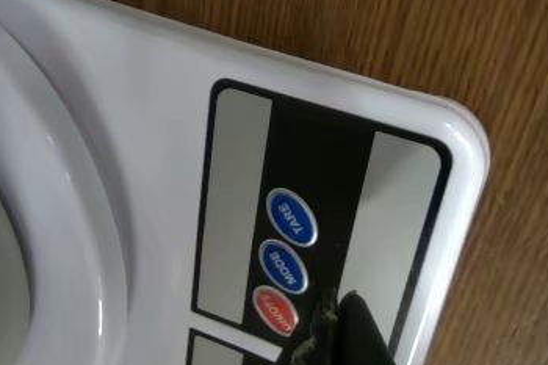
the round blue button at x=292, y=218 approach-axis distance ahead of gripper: 3.0 cm
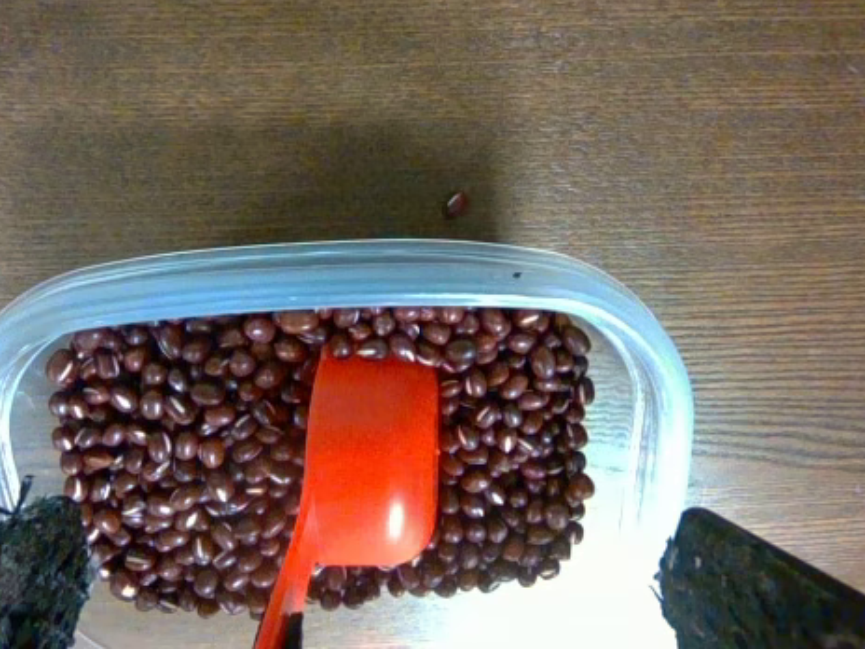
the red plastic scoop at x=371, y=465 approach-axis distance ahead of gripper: 3.9 cm
